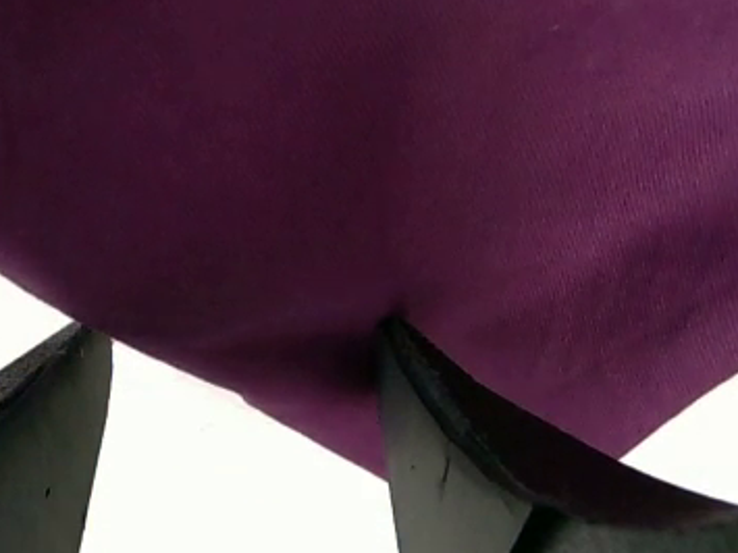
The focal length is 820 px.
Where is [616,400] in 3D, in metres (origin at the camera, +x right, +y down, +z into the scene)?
(0.053, 0.027, 0.185)

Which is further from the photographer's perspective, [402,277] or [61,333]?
[402,277]

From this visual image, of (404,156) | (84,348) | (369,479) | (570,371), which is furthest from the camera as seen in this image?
(369,479)

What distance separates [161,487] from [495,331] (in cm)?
11.7

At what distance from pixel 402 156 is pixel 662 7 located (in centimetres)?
5.0

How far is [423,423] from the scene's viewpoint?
0.107m

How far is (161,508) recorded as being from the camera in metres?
0.239

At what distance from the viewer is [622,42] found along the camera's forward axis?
144 mm

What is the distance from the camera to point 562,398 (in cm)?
18.4

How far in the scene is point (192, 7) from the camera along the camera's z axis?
123 millimetres

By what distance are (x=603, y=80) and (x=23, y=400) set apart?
0.109m

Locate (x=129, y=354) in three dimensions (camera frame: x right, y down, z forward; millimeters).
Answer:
(-60, 19, 199)

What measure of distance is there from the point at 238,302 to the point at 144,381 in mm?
67

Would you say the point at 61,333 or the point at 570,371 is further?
the point at 570,371

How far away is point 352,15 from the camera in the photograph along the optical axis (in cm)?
13.0

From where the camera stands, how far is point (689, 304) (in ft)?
0.573

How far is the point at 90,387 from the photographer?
0.429 ft

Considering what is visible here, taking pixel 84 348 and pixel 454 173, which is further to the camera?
pixel 454 173

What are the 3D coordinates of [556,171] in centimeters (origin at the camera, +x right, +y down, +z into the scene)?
(3.4, -2.0, 15.5)

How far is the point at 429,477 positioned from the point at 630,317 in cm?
8.7

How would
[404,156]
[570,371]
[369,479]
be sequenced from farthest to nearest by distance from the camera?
[369,479] → [570,371] → [404,156]

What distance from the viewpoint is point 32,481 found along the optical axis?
9.9 centimetres

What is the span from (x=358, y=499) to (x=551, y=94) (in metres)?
0.153
